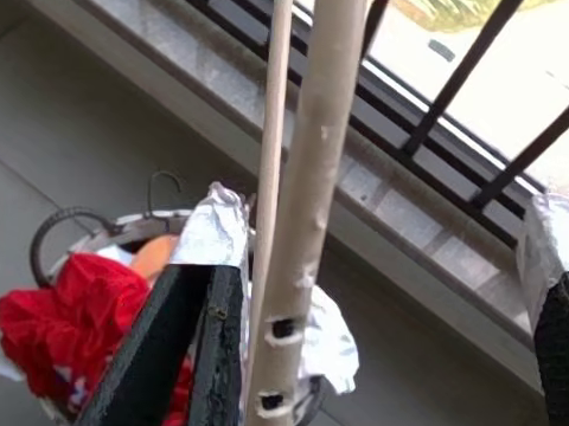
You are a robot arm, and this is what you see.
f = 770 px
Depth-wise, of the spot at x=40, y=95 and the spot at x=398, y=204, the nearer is the spot at x=398, y=204.
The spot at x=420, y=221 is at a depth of 112.5 cm.
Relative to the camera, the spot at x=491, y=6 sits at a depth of 82.4 cm.
